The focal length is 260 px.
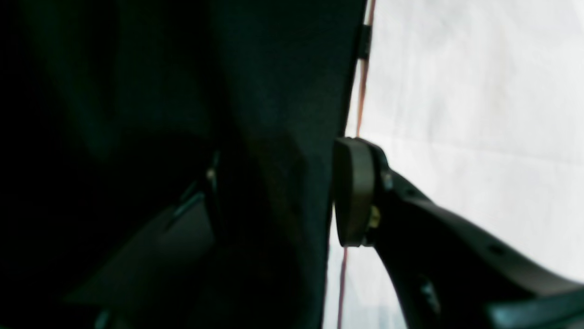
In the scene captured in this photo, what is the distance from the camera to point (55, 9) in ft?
0.414

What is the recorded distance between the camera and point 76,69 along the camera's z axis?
0.129 meters

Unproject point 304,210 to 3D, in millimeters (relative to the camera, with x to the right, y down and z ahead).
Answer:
(7, 25, 135)

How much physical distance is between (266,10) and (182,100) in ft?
0.219

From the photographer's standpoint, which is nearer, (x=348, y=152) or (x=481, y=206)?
(x=348, y=152)

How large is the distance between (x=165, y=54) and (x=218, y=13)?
35 millimetres

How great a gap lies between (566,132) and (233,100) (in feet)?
0.580

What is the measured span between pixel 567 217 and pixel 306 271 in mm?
138

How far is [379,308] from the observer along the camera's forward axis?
0.418ft

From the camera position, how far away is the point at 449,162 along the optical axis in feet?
0.434

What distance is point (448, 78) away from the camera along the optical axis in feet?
0.446

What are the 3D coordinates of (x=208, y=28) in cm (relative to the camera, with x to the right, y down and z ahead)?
(-4.4, -7.2, 13.7)

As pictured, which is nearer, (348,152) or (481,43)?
(348,152)

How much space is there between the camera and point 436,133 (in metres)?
0.134

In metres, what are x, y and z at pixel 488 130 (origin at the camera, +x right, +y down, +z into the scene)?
(0.103, -0.018, 0.133)

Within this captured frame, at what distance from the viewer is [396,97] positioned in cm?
13.7

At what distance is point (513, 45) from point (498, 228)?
0.098 meters

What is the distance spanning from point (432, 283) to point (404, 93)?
0.104m

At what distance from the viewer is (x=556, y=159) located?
130 millimetres

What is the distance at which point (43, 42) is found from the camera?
4.97 inches

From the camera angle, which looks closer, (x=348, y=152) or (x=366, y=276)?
(x=348, y=152)
